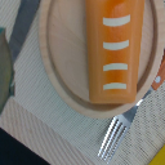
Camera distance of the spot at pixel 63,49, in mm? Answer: 156 millimeters
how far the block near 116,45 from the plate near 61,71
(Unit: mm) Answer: 61 millimeters
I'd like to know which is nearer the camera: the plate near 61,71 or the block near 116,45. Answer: the block
